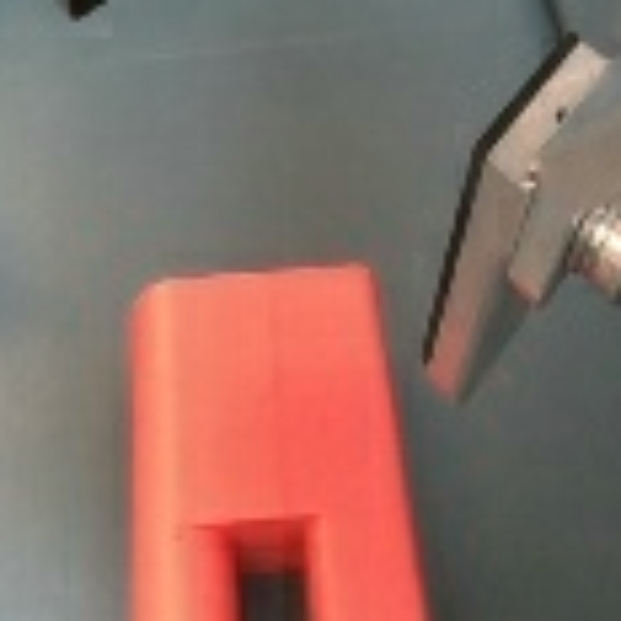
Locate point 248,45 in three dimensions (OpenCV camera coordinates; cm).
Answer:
(-2.1, -6.8, 28.2)

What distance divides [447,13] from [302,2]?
0.164 ft

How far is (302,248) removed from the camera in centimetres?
24.6

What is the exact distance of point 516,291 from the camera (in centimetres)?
12.6

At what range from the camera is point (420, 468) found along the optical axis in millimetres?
219

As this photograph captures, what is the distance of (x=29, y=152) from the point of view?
0.255 m

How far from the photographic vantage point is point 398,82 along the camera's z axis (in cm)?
27.9

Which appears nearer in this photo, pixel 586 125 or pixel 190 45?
pixel 586 125

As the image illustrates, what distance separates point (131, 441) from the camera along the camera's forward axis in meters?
0.216

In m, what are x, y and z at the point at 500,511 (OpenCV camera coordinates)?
(0.047, 0.038, 0.216)

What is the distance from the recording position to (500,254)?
0.122 meters

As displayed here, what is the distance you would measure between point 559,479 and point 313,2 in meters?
0.148

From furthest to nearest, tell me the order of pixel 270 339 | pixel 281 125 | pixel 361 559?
pixel 281 125, pixel 270 339, pixel 361 559

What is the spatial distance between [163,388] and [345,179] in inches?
3.51

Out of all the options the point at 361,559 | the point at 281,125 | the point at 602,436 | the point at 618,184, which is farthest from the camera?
the point at 281,125

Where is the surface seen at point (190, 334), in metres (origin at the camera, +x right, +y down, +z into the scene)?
(-0.030, 0.004, 0.203)

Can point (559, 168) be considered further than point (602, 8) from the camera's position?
No

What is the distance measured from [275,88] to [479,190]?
0.163 meters

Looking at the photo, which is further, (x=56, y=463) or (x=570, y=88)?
(x=56, y=463)

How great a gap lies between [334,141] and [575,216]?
0.520ft

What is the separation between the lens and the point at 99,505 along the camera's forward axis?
0.207 metres

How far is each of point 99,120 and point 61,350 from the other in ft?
0.215

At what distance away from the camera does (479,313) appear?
12.9cm
